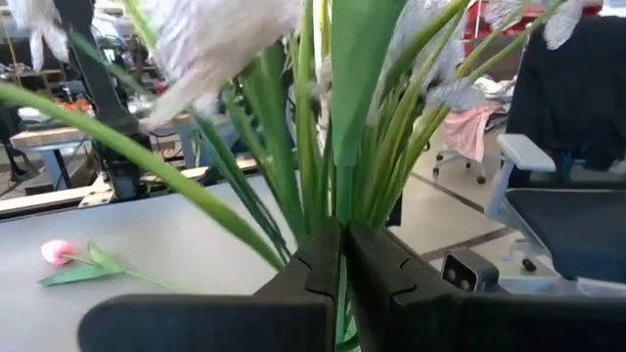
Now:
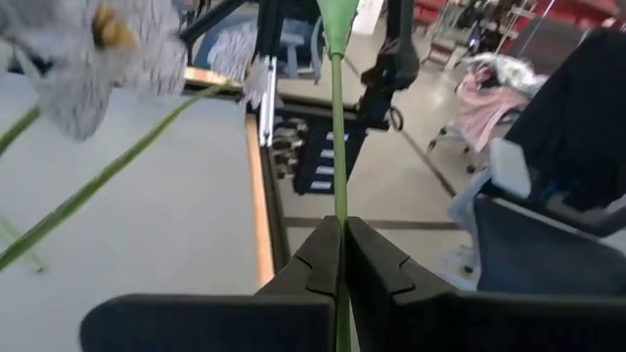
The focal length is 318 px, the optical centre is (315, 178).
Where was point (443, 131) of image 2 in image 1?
[439, 157]
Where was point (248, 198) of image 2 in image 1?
hidden
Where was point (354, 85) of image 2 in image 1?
hidden
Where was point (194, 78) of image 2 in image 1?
[250, 166]
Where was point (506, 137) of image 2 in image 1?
[506, 131]
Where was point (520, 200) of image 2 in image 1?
[547, 180]
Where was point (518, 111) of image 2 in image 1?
[500, 114]
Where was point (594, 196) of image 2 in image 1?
[608, 152]
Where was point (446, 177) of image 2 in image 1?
[463, 195]
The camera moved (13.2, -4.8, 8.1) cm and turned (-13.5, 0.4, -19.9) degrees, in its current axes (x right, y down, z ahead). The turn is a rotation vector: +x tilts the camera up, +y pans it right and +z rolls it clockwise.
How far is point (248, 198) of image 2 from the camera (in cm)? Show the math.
In image 1: hidden, so can't triangulate
Estimated depth ≈ 40.9 cm
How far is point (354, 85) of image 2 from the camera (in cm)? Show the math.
In image 1: hidden, so can't triangulate
Estimated depth ≈ 346.5 cm
